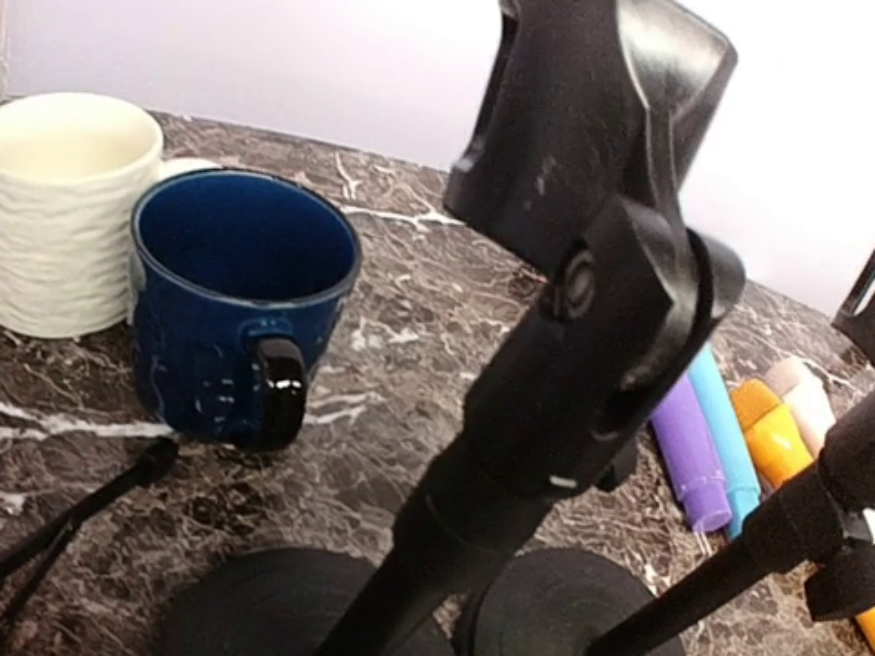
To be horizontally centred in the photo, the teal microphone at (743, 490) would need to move left.
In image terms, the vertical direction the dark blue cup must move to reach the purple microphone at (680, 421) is down.
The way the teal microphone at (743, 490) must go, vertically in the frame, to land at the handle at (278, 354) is up.
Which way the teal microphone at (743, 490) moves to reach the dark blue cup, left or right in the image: left.
